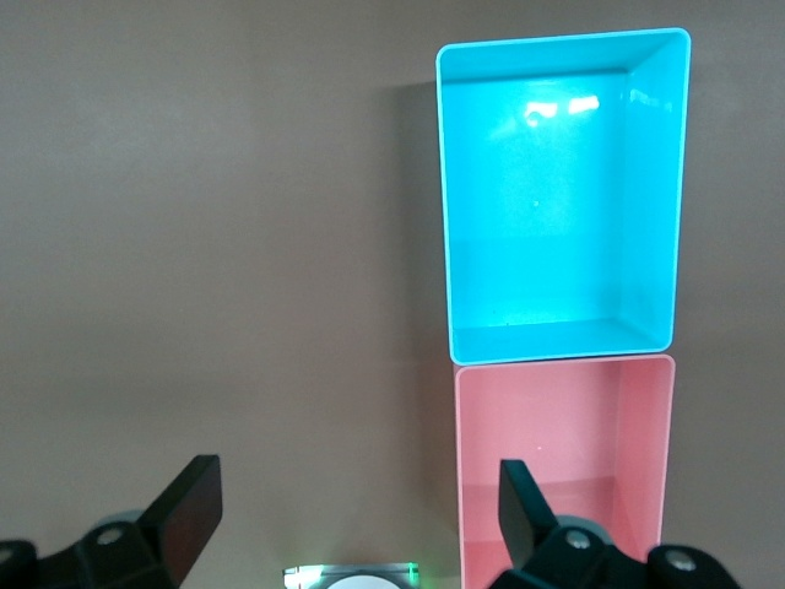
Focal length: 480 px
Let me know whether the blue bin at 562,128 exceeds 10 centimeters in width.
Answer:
Yes
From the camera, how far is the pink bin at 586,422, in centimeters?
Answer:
64.2 centimeters from the camera.
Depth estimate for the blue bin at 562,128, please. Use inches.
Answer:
Estimated at 22.0 inches.
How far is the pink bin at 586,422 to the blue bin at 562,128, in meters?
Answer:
roughly 0.385 meters
